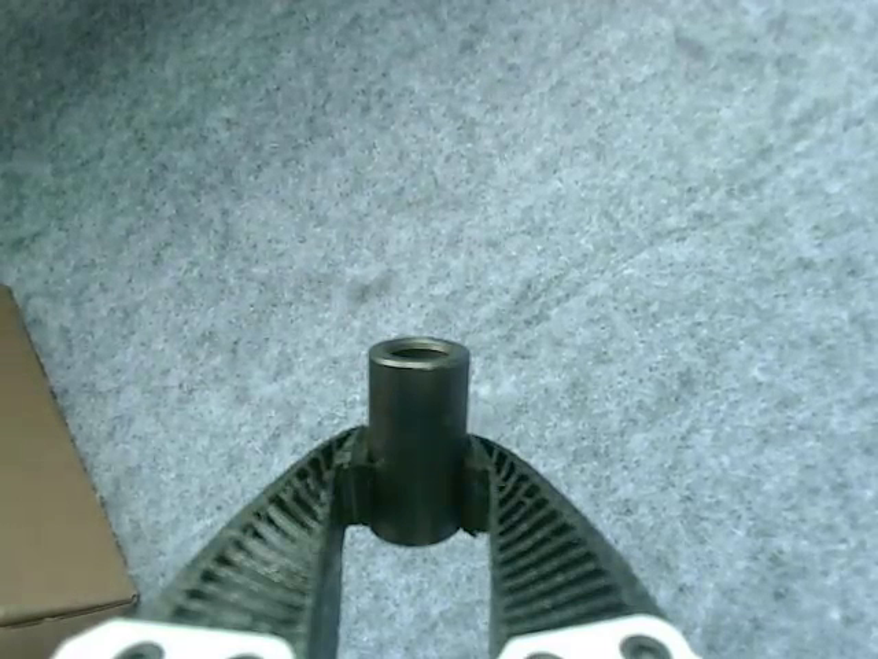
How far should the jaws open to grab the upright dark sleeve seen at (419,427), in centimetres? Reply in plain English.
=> The true width of the upright dark sleeve seen at (419,427) is 1.8 centimetres.
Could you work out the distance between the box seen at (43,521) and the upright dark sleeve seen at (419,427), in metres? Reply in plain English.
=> The segment joining the box seen at (43,521) and the upright dark sleeve seen at (419,427) has a length of 0.157 metres.
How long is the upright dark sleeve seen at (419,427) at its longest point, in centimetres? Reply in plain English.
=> A ruler laid along the upright dark sleeve seen at (419,427) would read about 3.7 centimetres.
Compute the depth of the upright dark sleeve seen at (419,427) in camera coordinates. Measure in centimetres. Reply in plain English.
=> The range from the camera to the upright dark sleeve seen at (419,427) is 10.4 centimetres.
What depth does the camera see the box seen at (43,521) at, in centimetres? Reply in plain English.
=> The camera sees the box seen at (43,521) at a depth of 19.2 centimetres.
